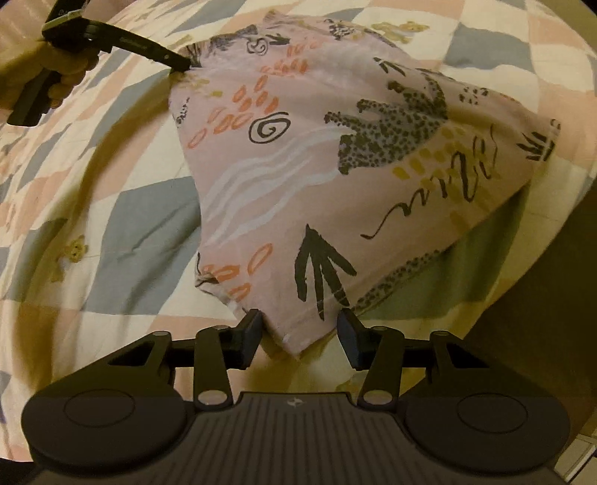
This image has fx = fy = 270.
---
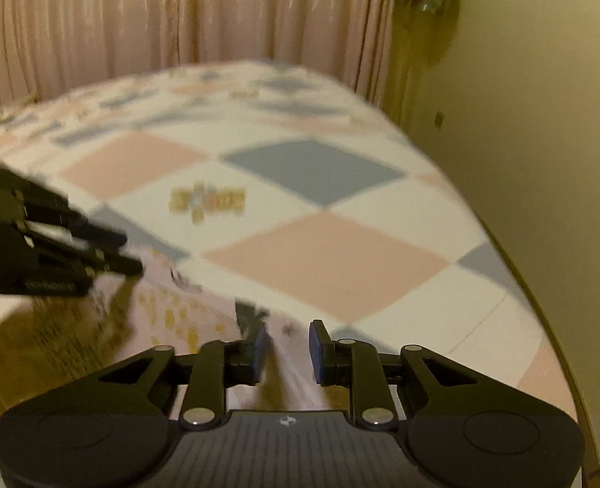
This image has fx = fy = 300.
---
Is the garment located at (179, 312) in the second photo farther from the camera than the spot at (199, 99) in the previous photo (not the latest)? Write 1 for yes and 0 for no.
0
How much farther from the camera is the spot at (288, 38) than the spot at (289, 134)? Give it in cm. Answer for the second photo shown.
approximately 102.1 centimetres
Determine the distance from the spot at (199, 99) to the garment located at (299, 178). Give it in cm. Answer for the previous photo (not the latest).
approximately 14.4 centimetres
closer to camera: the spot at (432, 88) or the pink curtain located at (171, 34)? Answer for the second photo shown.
the pink curtain located at (171, 34)
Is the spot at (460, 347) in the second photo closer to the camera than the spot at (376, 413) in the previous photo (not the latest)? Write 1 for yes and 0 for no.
0
